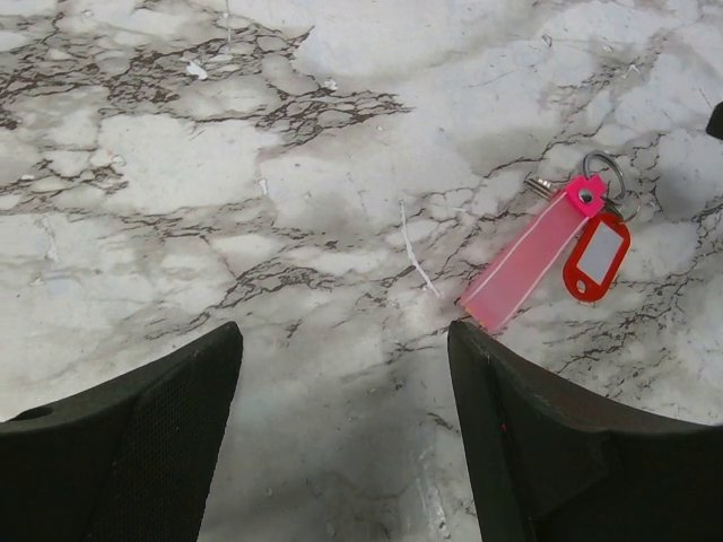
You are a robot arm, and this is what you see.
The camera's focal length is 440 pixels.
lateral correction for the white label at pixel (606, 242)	right
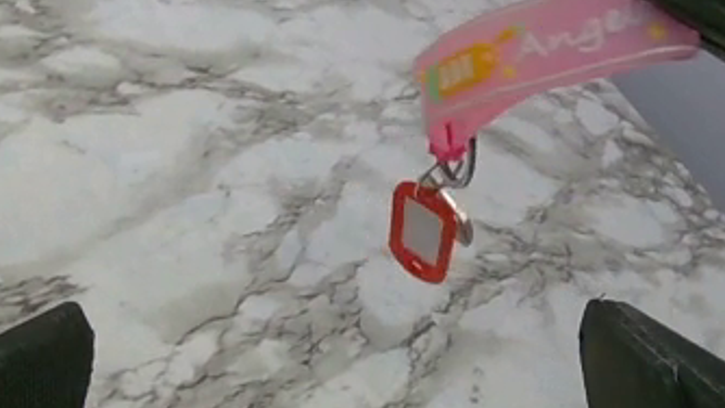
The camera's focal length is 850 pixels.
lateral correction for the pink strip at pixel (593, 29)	right
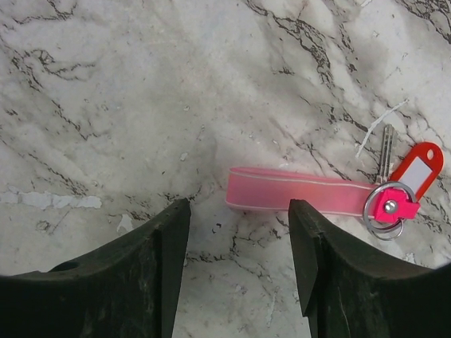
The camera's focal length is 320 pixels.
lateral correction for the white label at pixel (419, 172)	right
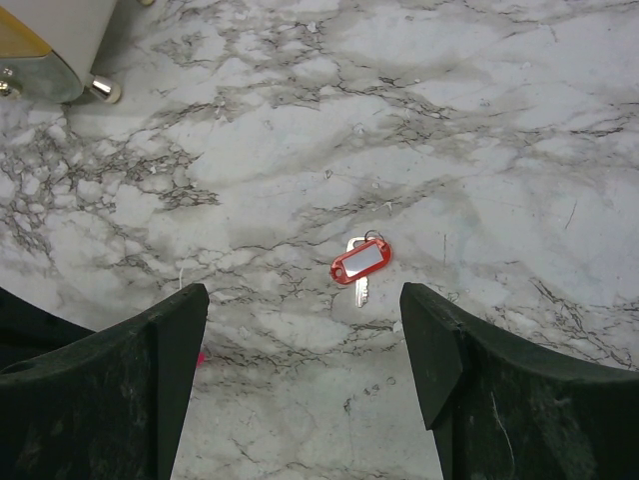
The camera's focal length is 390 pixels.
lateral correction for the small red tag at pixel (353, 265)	right
